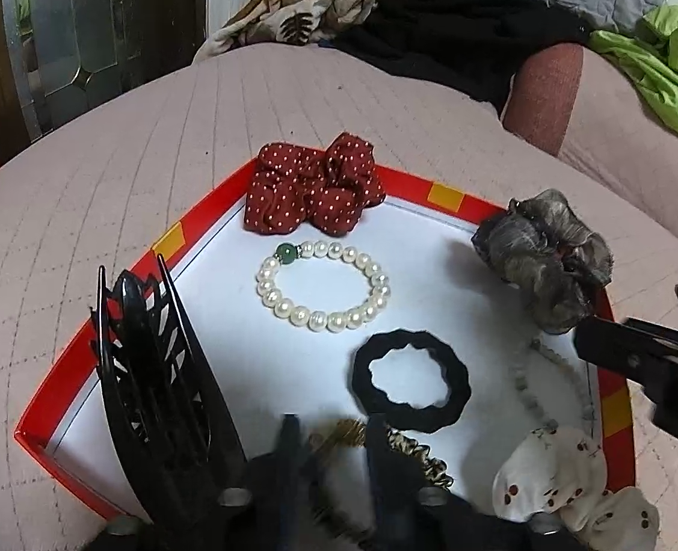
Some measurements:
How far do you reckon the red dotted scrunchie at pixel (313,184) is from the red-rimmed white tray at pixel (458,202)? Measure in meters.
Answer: ~0.109 m
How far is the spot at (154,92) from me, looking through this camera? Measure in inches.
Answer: ~18.0 in
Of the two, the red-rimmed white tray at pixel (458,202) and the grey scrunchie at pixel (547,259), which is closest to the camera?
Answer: the grey scrunchie
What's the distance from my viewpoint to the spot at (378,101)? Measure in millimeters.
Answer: ~461 mm
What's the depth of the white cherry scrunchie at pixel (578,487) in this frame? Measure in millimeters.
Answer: ~106 mm
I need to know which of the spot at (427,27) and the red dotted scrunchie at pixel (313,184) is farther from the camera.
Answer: the spot at (427,27)
